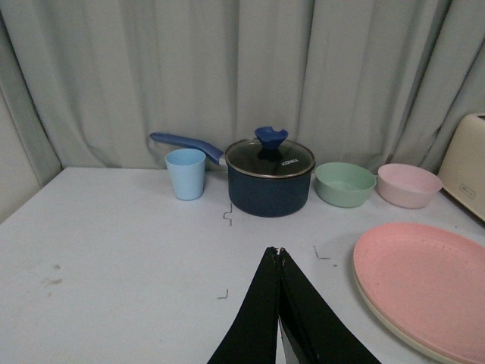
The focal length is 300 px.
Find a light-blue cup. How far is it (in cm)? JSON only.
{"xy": [184, 171], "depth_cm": 55.8}
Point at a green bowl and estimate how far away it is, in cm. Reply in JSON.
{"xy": [349, 192], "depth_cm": 56.4}
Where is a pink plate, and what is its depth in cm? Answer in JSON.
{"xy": [420, 273], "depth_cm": 42.8}
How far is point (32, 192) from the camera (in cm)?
62.0
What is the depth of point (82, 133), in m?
0.643
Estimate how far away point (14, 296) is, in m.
0.402
